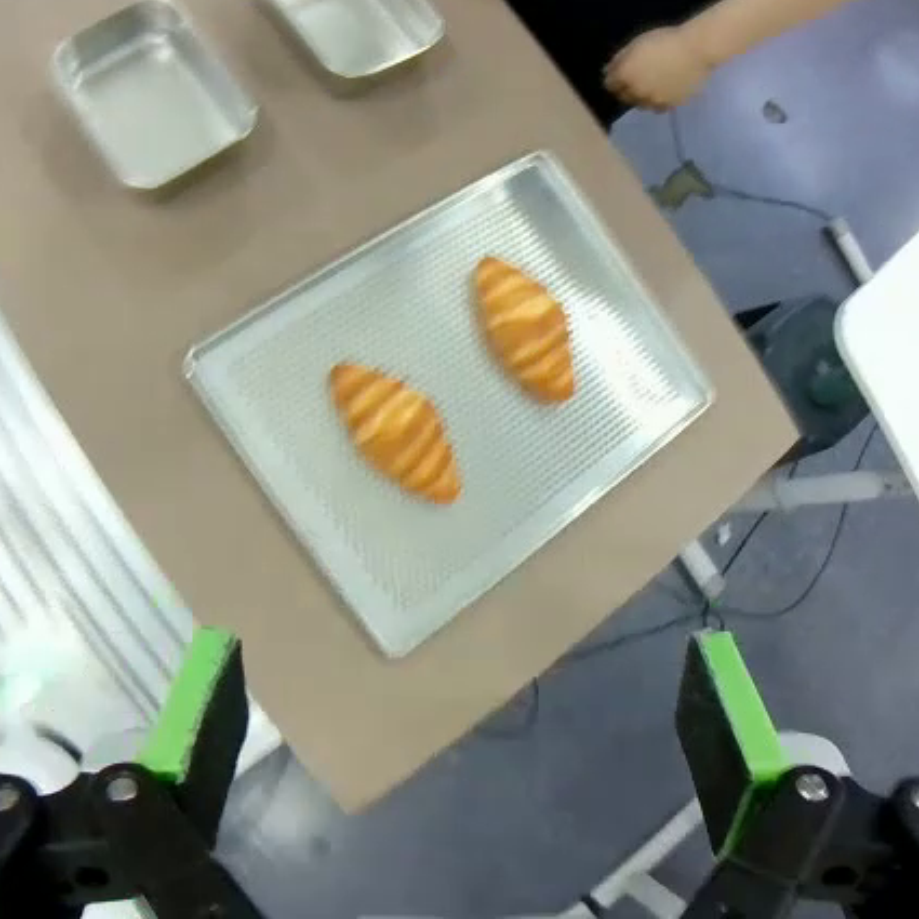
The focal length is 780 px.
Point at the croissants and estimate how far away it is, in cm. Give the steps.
Position in the image: (398, 429)
Edges: (362, 365), (435, 503)
Size in pixels = sqrt((435 - 362)**2 + (503 - 365)**2) = 156 px
Physical size ~ 12.7 cm
Distance from the camera = focal length * physical size / size in pixels = 780 * 12.7 / 156 = 63.5 cm
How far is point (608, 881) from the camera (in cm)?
160.3
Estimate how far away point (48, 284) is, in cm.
59.0
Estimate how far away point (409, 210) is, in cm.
70.2
